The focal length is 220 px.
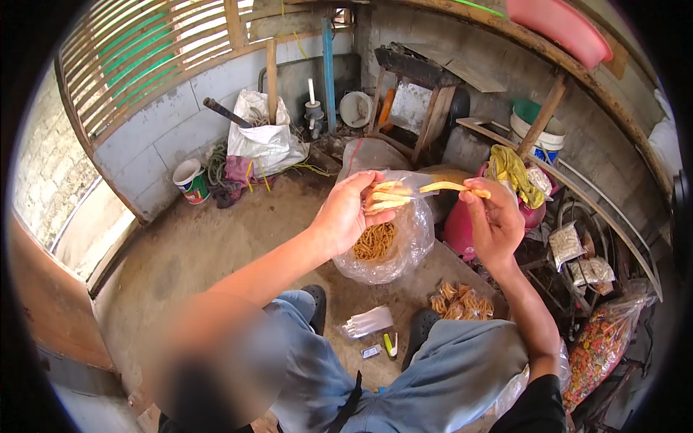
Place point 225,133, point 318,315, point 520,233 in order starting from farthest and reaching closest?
point 225,133 > point 318,315 > point 520,233

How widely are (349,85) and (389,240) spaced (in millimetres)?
1309

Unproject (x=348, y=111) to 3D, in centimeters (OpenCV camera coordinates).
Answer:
(-0.7, -79.1, 140.6)

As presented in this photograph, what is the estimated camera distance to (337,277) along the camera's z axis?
0.841 metres

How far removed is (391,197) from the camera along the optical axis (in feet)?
0.949

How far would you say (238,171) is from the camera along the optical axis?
0.956m

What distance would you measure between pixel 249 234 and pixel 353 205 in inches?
31.59

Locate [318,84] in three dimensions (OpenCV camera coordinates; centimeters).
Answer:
(-20.8, -93.9, 125.9)

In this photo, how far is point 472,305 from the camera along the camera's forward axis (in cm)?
72.4

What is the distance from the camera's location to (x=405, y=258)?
0.699 metres

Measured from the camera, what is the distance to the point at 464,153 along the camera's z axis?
3.371 feet

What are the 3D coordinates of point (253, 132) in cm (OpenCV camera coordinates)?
(-42.5, -41.0, 85.2)

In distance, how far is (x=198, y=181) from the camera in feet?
3.059

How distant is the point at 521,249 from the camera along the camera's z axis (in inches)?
36.98

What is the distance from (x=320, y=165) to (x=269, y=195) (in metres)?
0.322

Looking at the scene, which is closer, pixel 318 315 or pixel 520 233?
pixel 520 233

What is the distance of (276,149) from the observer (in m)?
1.021

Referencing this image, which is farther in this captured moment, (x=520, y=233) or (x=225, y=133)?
(x=225, y=133)

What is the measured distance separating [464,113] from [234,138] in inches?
49.97

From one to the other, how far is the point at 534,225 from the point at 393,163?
0.702m

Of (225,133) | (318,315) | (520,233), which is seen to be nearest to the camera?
(520,233)

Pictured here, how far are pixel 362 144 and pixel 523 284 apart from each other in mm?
937
